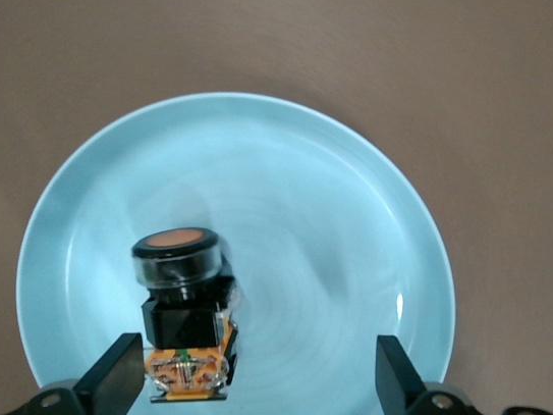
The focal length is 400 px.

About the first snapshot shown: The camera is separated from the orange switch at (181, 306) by sixteen centimetres.
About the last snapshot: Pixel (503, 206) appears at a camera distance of seventeen centimetres.
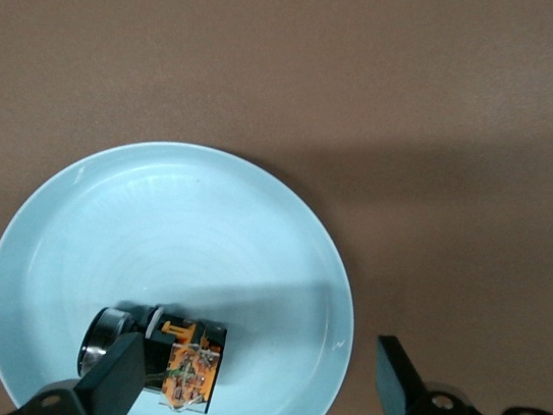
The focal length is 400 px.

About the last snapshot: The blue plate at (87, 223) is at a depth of twenty-one centimetres.
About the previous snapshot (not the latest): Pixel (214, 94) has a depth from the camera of fifteen centimetres.
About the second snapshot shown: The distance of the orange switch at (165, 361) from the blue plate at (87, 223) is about eight centimetres.
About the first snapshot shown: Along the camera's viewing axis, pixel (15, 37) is seventeen centimetres out.
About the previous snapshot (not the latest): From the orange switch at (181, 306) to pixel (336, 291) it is seven centimetres.
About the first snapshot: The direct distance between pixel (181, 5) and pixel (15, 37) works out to eight centimetres.
